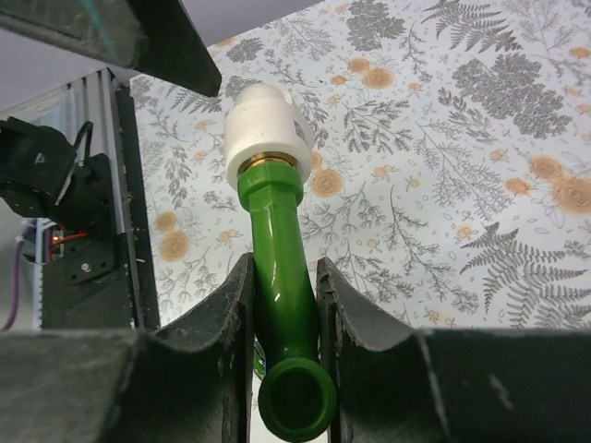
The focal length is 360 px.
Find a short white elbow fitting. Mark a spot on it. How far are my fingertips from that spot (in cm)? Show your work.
Where the fingertips would meet: at (288, 265), depth ≈ 14.9 cm
Short white elbow fitting: at (265, 122), depth ≈ 14.8 cm
Ahead = object depth - fingertip depth = 14.8 - 14.9 = -0.1 cm
Right of the fingertips ≈ -1.0 cm
Down from the fingertips ≈ -5.9 cm
Straight-line distance = √(ahead² + right² + down²) = √((-0.1)² + (-1.0)² + (-5.9)²) = 6.0 cm
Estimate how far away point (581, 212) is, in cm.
36.3
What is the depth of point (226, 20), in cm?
64.3
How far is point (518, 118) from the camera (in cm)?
42.8
